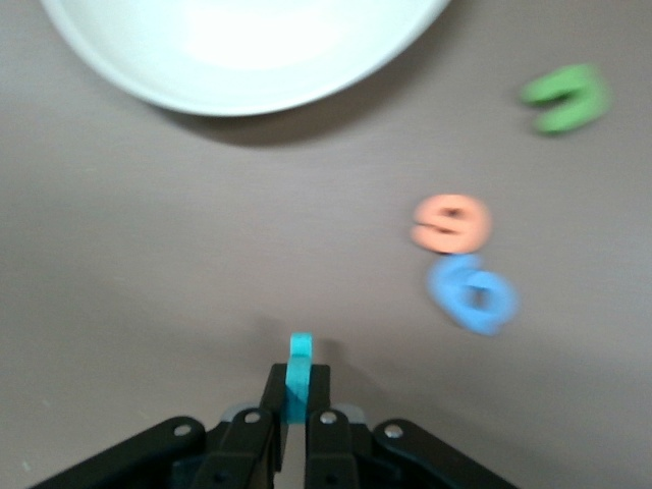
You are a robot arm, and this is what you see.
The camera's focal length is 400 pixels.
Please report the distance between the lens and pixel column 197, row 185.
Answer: Depth: 19.4 cm.
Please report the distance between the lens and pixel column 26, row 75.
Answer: Depth: 20.7 cm.
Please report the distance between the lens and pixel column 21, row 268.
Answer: Depth: 20.4 cm.
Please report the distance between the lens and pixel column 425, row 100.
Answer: Depth: 18.1 cm.
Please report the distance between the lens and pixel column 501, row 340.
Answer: Depth: 17.6 cm.
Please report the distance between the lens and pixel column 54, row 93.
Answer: Depth: 20.4 cm.
